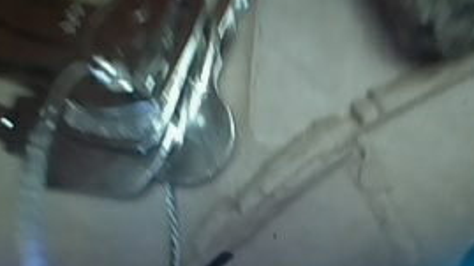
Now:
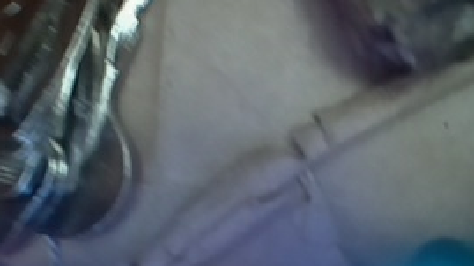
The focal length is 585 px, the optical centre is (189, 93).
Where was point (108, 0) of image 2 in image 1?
[212, 10]
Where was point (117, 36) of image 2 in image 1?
[222, 33]
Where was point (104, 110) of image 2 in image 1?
[210, 89]
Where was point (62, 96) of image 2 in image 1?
[180, 78]
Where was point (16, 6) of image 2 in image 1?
[144, 11]
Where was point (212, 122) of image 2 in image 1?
[291, 99]
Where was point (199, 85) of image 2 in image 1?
[282, 72]
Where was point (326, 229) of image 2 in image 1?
[377, 180]
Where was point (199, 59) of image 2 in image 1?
[282, 52]
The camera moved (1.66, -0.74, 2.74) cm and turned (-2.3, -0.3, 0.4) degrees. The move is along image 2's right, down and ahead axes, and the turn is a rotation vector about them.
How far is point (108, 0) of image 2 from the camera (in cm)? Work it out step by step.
Same point in image 1: (212, 10)
Lens distortion: small
With the camera's turn undone = (212, 10) rotated by (2.3, 0.3, -0.4) degrees = (215, -14)
Parallax in x = 215 − 108 = 107 px
Pixels from centre = 215 − 189 = 26 px
Depth = (focal length × move right − pixels from centre × move ahead) / parallax = (585 × 1.66 − 26 × 2.74) / 107 = (971.1 − 71.24) / 107 = 899.86 / 107 = 8.4 cm
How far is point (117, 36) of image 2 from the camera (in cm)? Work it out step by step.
Same point in image 1: (222, 33)
Lens distortion: small
With the camera's turn undone = (222, 33) rotated by (2.3, 0.3, -0.4) degrees = (225, 9)
Parallax in x = 225 − 117 = 108 px
Pixels from centre = 225 − 189 = 36 px
Depth = (focal length × move right − pixels from centre × move ahead) / parallax = (585 × 1.66 − 36 × 2.74) / 108 = (971.1 − 98.64) / 108 = 872.46 / 108 = 8.1 cm
